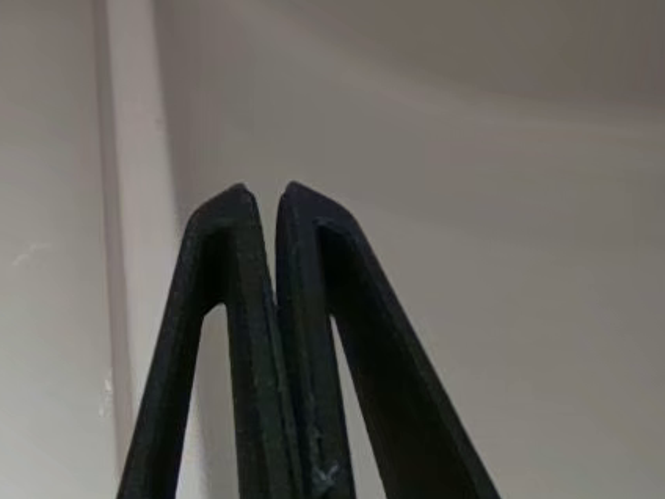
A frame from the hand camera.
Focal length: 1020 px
I want to know how far the point at (x=639, y=358) is from the basin seen at (x=504, y=50). Give it in centimetres. Answer: 15.3 centimetres
I want to know how far the point at (x=134, y=110) is from the point at (x=372, y=129). Give it in centimetres. Answer: 17.9 centimetres
How far does the point at (x=134, y=110) lie from the point of view of this shot? Give it in centimetres. Answer: 29.9 centimetres
What's the camera depth reading for the basin seen at (x=504, y=50)? Give it in centimetres. Answer: 48.0 centimetres
How much distance lies between the point at (x=301, y=54) and the point at (x=455, y=61), point to point? Give it in centimetres. Answer: 7.3 centimetres
how far away is the point at (x=30, y=397) from the point at (x=607, y=367)
Give it in centimetres. Answer: 22.3 centimetres
Give the range difference of the point at (x=639, y=358) relative to the point at (x=30, y=397). Give it in centimetres. Answer: 11.2 centimetres
Does the gap between the lens and the point at (x=301, y=54) exceed 20 centimetres? Yes or no? Answer: Yes
